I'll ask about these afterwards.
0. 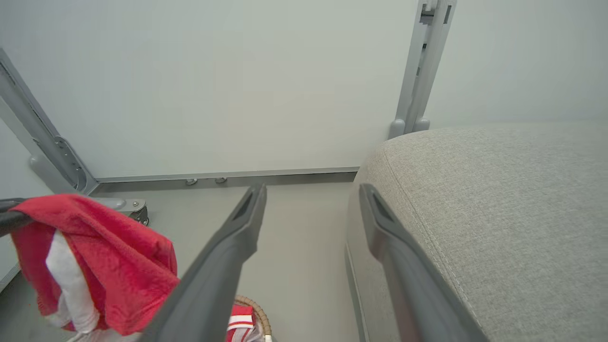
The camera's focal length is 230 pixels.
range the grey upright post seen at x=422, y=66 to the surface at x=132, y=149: 830 mm
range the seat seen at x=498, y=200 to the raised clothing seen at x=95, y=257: 392 mm
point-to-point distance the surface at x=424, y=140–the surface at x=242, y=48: 435 mm
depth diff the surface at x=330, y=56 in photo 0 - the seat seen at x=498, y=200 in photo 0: 307 mm
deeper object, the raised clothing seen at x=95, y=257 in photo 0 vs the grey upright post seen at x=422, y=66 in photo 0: the grey upright post
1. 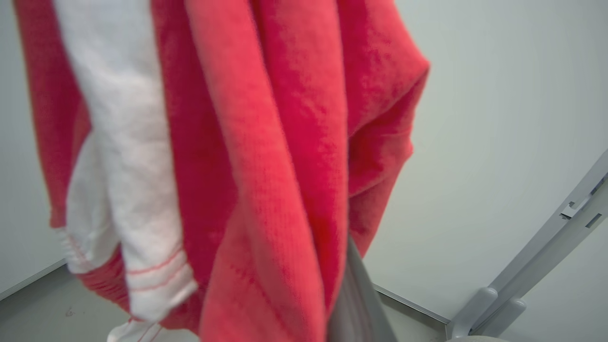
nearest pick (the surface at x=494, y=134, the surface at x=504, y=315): the surface at x=494, y=134
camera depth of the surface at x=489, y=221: 500 mm
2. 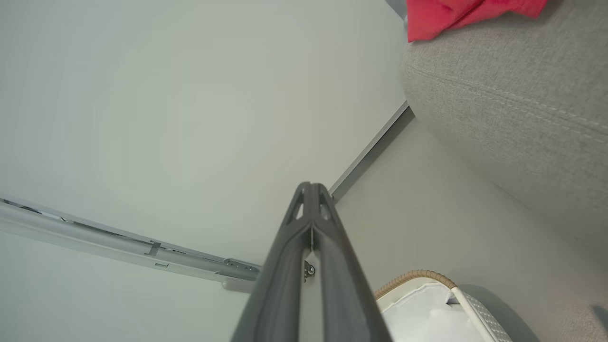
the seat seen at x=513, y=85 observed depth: 179 mm
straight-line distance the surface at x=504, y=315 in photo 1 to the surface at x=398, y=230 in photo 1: 330 mm
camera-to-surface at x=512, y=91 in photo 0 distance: 595 mm
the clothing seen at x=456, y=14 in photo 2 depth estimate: 215 mm
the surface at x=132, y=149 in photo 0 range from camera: 676 mm
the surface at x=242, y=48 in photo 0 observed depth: 524 mm
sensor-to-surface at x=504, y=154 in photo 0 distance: 289 mm
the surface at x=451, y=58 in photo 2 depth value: 240 mm
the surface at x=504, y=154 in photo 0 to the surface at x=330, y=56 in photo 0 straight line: 403 mm
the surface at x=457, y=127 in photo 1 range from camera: 463 mm
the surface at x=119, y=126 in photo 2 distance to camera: 566 mm
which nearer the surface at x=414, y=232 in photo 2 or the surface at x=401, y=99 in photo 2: the surface at x=414, y=232 in photo 2
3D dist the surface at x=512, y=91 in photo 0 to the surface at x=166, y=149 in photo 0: 976 mm
